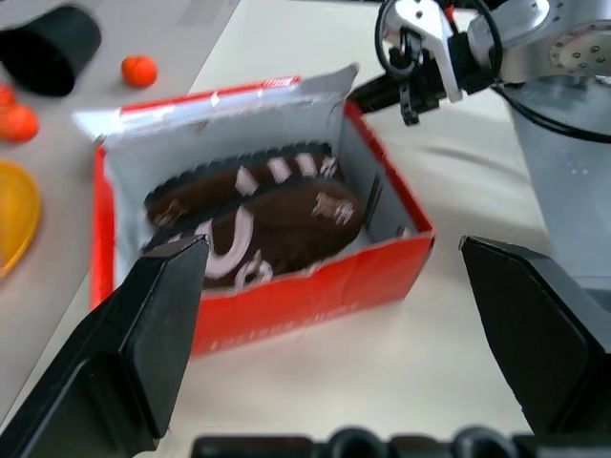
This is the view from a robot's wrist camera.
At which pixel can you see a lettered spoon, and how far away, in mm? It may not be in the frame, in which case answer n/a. n/a
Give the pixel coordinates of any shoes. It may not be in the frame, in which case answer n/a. (277,215)
